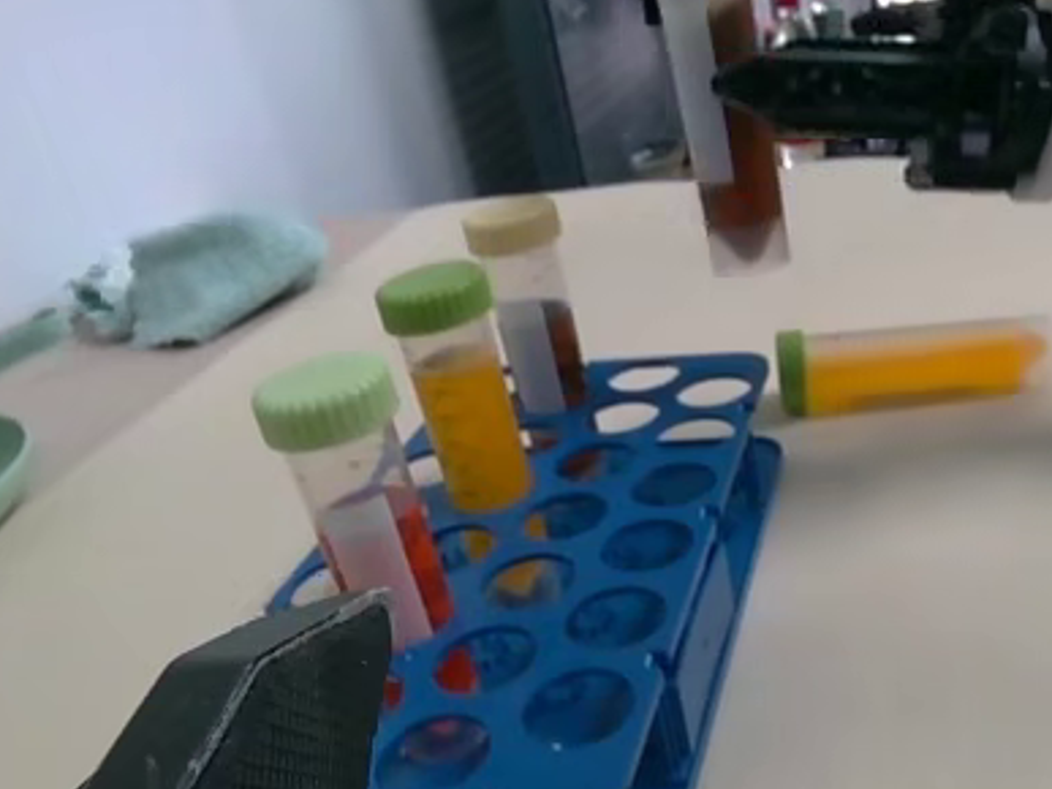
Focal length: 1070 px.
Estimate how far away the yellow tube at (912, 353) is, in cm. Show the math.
True size ≈ 3.3 cm
Edges: (911, 326), (915, 403)
Size in pixels = √((915 - 911)² + (403 - 326)²) = 77 px
Depth = focal length · true size / size in pixels = 1070 · 3.3 / 77 = 45.9 cm
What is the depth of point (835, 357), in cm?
45.1
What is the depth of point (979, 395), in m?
0.448
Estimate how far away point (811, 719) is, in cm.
30.2
